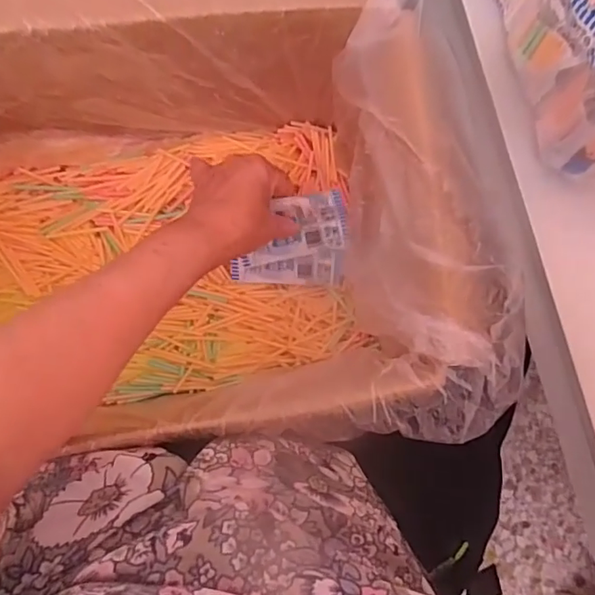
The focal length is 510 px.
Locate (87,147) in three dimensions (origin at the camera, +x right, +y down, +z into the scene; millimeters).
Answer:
(-197, -141, 476)

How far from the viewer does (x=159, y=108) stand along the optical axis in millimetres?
416

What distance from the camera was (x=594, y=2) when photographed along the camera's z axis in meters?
0.272

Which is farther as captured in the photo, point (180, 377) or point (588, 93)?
point (180, 377)

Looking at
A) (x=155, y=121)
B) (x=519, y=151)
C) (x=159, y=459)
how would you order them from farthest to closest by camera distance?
(x=155, y=121) → (x=519, y=151) → (x=159, y=459)

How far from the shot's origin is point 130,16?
320mm

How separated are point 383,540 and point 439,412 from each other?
0.086 metres

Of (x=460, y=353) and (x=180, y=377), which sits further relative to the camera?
(x=180, y=377)

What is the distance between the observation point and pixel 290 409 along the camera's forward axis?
0.317 meters

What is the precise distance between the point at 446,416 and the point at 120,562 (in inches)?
8.15

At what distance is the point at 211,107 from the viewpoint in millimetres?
426

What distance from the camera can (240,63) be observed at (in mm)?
372

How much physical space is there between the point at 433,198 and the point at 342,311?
0.635 ft

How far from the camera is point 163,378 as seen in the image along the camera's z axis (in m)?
0.484

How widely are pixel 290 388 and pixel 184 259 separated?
0.356 feet

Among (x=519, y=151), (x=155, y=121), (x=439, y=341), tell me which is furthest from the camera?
(x=155, y=121)

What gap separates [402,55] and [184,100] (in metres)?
0.175

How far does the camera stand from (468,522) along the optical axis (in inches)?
17.03

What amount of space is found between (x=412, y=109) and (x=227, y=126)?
18.9 cm

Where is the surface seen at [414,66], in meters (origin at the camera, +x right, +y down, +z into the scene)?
(0.079, -0.155, 0.341)

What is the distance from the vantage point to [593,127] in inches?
11.95

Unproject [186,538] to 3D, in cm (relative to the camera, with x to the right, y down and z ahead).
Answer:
(-5.1, 11.1, 23.4)

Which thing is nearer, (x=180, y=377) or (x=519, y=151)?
(x=519, y=151)
